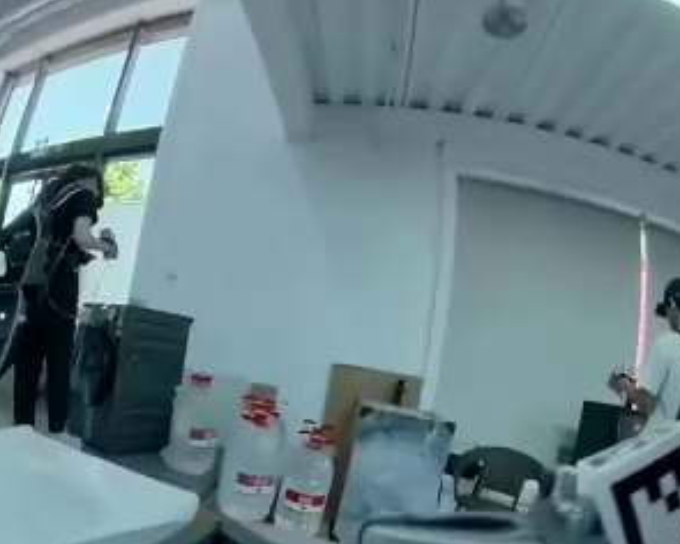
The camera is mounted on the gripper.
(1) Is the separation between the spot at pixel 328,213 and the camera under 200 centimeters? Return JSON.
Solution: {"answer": false}
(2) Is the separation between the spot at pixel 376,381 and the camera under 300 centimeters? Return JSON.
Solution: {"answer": true}
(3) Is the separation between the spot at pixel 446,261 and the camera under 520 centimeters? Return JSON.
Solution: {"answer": true}
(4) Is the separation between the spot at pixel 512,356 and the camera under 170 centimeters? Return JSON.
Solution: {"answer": false}
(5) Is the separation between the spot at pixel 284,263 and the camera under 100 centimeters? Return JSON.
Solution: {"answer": false}
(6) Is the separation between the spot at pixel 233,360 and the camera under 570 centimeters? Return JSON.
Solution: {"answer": true}
